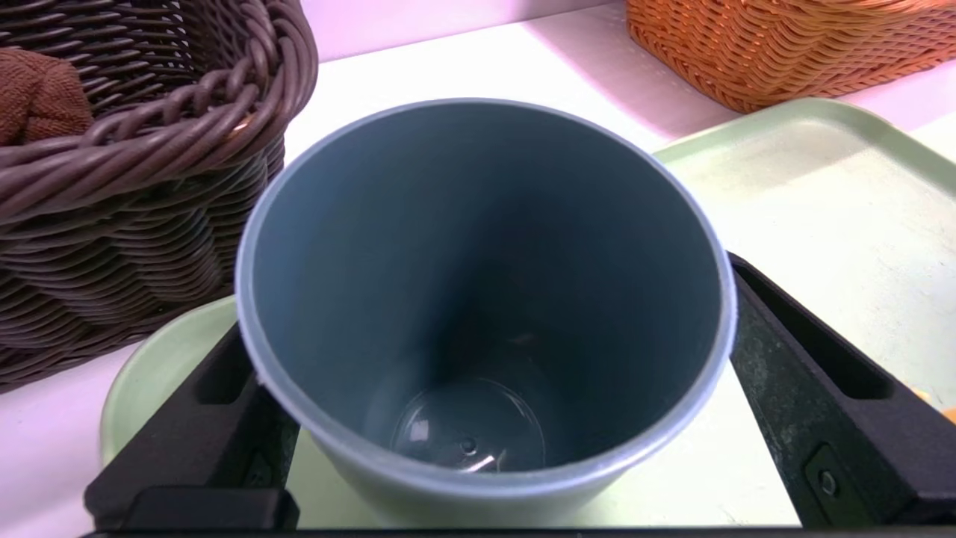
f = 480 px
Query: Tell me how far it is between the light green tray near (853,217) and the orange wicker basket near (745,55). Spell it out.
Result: Ninety-nine millimetres.
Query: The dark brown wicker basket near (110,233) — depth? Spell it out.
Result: One hundred sixteen millimetres.
